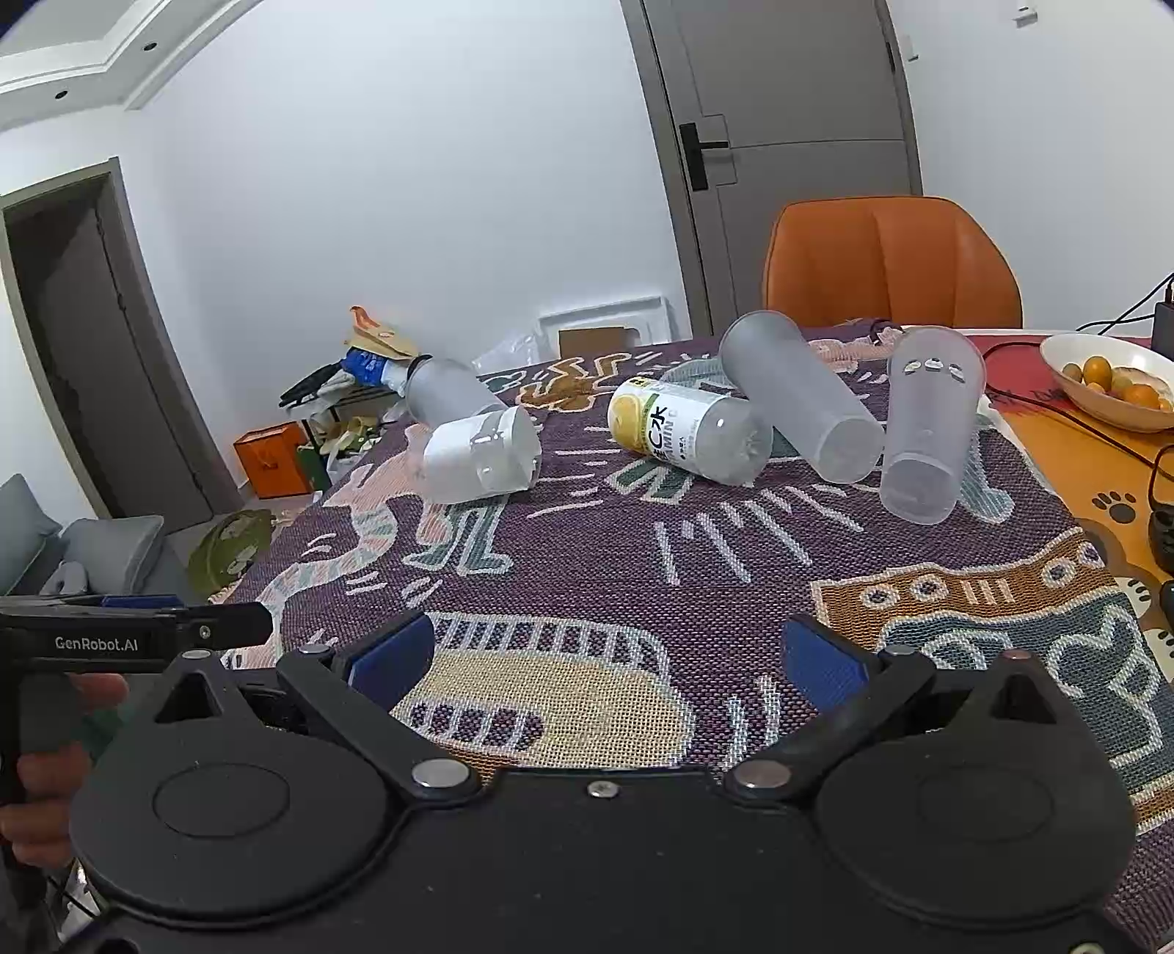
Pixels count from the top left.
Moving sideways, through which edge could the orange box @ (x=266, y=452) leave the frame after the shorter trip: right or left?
Left
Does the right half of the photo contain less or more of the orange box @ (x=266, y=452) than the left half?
Less
